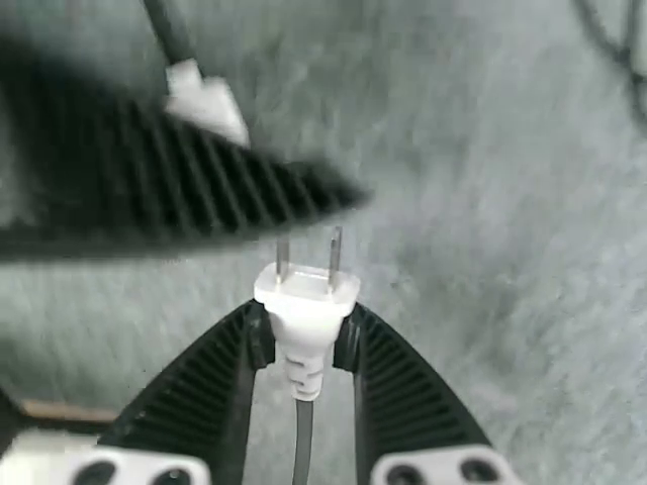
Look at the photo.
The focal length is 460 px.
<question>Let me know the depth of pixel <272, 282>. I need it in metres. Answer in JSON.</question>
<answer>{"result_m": 0.132}</answer>
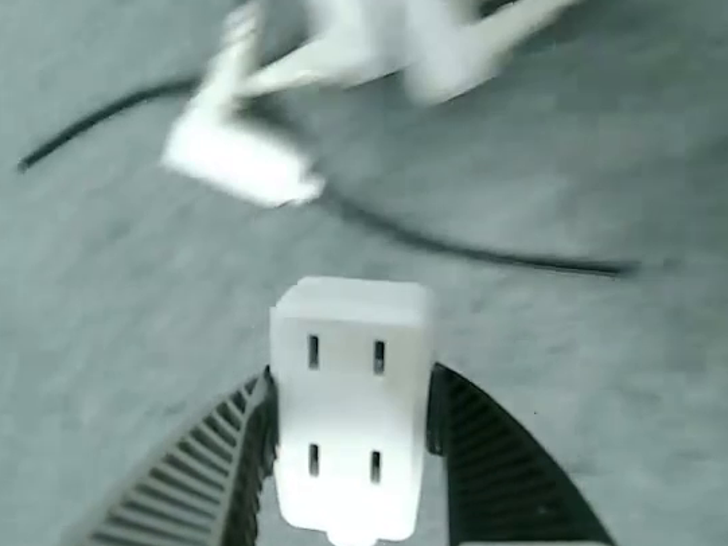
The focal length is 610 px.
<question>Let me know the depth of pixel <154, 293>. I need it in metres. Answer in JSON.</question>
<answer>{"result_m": 0.288}</answer>
